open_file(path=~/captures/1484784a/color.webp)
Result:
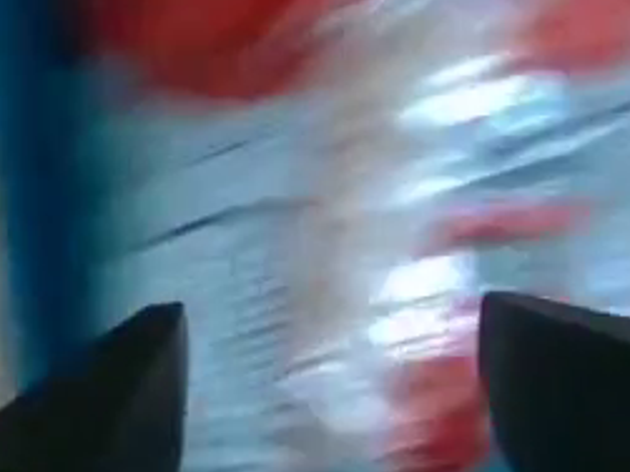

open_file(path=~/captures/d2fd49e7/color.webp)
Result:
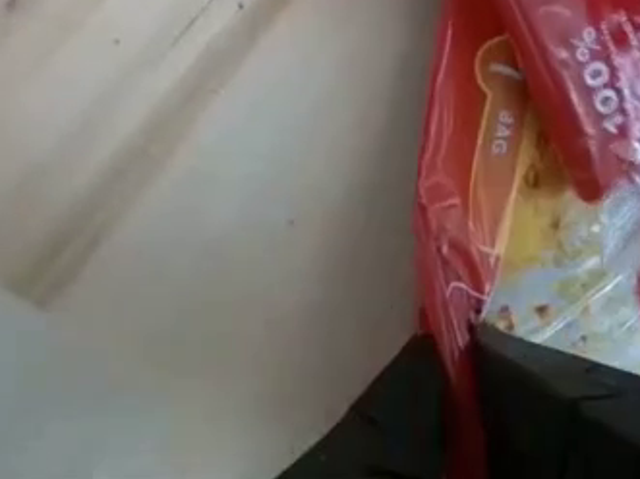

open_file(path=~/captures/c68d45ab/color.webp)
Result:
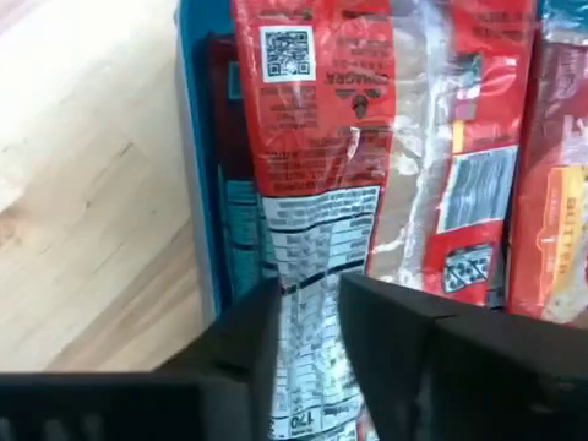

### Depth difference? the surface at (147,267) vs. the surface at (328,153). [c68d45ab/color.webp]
4.7 cm farther.

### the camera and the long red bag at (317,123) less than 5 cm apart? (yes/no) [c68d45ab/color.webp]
No

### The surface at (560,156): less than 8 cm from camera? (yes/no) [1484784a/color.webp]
No

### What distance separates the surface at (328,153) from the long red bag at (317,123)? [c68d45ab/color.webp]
I'd say 1.0 cm.

